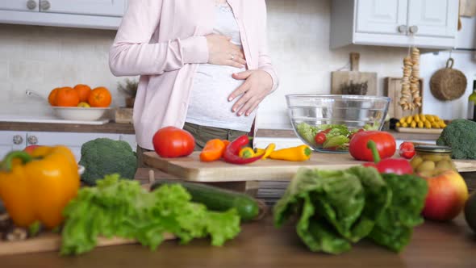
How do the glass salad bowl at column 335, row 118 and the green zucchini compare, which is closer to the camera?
the green zucchini
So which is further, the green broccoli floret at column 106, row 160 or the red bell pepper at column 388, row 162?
the green broccoli floret
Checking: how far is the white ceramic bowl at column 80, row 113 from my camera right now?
about 261 cm
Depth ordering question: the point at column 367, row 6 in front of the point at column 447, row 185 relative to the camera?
nope
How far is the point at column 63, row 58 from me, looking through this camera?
about 298 cm
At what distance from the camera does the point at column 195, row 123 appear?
about 176 cm
